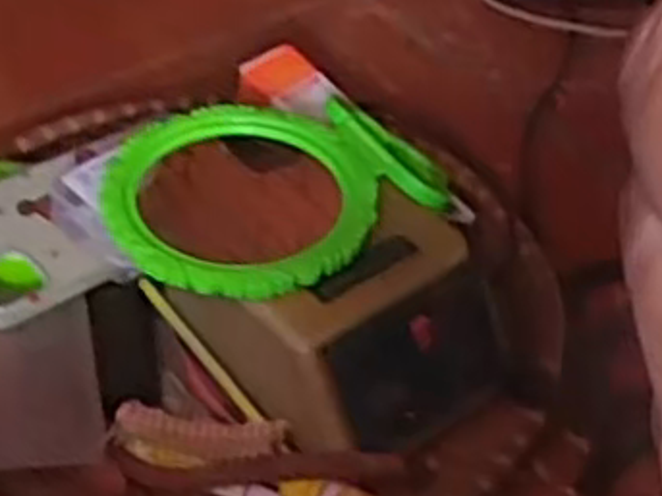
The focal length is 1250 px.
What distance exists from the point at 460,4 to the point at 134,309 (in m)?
0.364

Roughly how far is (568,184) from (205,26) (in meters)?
0.250

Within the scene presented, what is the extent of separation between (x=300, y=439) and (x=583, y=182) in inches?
11.69

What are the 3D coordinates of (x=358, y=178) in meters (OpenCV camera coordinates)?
(0.013, -0.033, 0.609)

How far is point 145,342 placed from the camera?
0.603m

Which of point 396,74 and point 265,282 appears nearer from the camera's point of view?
point 265,282

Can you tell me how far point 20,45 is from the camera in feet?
2.569

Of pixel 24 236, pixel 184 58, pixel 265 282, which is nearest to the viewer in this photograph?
pixel 265 282

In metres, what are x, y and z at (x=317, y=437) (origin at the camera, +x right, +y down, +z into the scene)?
(-0.006, 0.084, 0.556)

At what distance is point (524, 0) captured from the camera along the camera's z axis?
0.850 metres

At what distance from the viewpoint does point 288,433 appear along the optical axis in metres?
0.568

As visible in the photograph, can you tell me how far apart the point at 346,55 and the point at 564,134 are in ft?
0.493

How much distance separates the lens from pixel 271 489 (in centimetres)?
55.2

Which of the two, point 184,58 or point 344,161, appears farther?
point 184,58

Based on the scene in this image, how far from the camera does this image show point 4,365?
58.4cm

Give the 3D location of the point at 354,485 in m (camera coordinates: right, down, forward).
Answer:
(0.010, 0.104, 0.546)

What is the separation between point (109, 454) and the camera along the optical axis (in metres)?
0.551

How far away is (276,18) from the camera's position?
82.2cm

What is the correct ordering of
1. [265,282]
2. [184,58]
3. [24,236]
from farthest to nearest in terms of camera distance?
[184,58] > [24,236] > [265,282]

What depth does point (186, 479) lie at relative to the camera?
1.796 feet

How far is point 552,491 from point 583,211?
0.782ft

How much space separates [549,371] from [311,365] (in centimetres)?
12.6

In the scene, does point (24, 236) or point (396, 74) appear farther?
point (396, 74)
